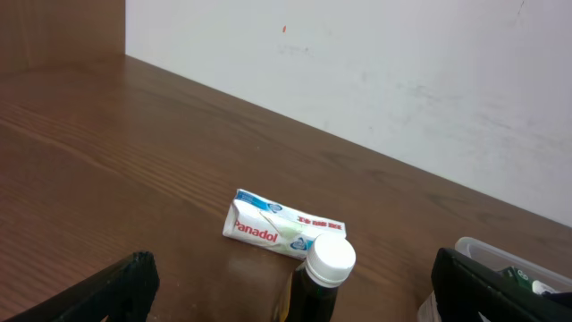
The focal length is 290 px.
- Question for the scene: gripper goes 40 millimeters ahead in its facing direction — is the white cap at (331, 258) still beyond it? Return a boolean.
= True
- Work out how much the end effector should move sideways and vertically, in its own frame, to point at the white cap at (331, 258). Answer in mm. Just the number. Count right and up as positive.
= [+28, -63]
